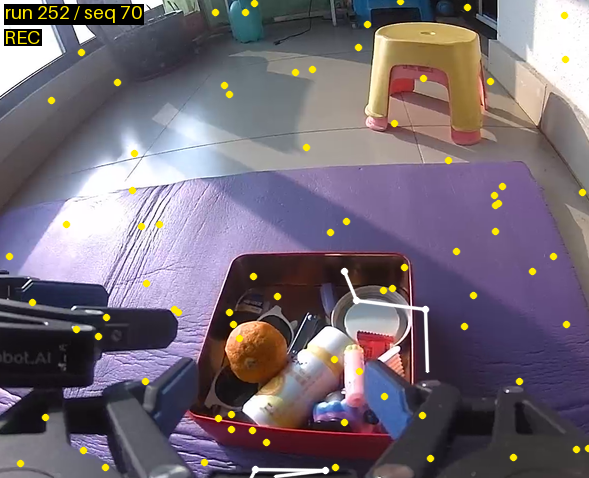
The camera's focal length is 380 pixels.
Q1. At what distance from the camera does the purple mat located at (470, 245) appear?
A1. 43.2 cm

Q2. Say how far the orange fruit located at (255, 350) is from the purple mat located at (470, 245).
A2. 29.4 cm

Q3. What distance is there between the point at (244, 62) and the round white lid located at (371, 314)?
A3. 119.4 cm

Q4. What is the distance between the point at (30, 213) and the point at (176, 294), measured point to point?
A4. 56.2 cm

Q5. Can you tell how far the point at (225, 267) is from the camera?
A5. 48.1 cm

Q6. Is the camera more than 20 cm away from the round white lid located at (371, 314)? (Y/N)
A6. Y

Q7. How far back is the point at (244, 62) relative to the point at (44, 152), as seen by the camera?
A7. 22.8 cm

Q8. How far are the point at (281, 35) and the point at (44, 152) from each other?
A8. 109.4 cm

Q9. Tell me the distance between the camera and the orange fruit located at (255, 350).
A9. 29.8 cm

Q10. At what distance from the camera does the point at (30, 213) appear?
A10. 73.6 cm

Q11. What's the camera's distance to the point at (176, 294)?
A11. 46.1 cm

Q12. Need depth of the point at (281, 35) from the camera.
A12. 152.5 cm

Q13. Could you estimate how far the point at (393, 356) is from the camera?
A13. 29.6 cm

